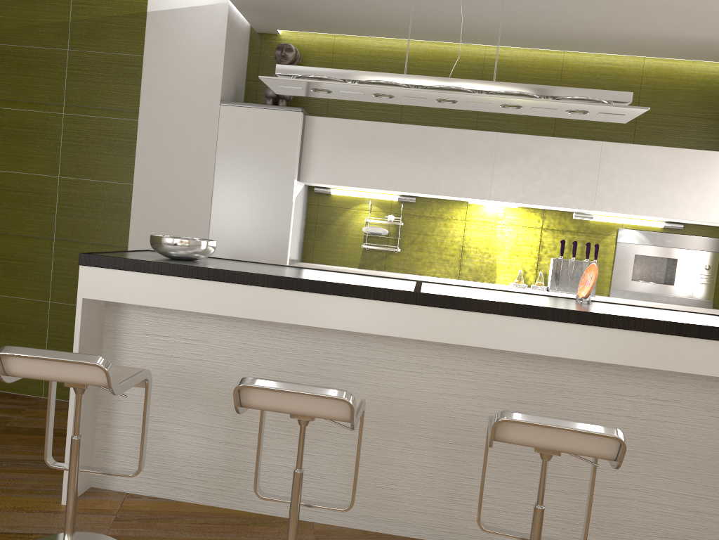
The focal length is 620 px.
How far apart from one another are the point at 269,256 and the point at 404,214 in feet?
3.30

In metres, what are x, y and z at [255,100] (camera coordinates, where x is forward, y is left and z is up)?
(4.44, 0.74, 1.20)

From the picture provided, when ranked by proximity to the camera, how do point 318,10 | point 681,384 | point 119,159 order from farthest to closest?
point 119,159 → point 318,10 → point 681,384

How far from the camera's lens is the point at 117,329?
9.64ft

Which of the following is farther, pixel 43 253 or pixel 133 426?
pixel 43 253

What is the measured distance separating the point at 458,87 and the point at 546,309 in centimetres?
103

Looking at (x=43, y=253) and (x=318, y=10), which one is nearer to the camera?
(x=318, y=10)

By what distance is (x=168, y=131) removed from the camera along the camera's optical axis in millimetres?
4035

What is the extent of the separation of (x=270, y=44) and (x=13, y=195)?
6.64ft

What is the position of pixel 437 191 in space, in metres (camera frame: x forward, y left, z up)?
(4.00, -0.50, 0.50)

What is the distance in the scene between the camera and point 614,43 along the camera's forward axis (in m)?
3.84

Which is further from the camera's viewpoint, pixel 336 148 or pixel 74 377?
pixel 336 148

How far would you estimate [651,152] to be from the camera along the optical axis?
151 inches

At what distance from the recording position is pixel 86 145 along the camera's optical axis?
4.10 meters

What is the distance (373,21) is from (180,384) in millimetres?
2496

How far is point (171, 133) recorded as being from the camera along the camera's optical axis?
4.03 m

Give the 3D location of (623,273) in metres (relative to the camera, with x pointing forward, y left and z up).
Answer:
(4.20, -1.78, -0.03)

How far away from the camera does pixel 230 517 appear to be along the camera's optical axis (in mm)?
2837

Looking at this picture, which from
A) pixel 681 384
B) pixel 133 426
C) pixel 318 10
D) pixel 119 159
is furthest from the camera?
pixel 119 159

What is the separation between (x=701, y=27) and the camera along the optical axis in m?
3.43

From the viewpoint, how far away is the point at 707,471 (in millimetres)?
2668

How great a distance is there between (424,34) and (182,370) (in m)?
2.63

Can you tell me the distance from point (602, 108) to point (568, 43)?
59.5 inches
